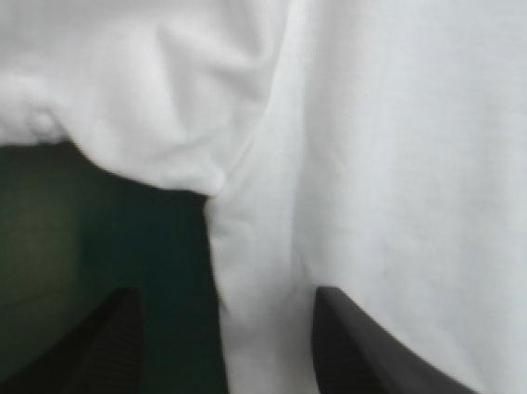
### Are my finger tips less than 40 millimeters off from the T-shirt @ <348, 133>?
1. No 2. Yes
1. No

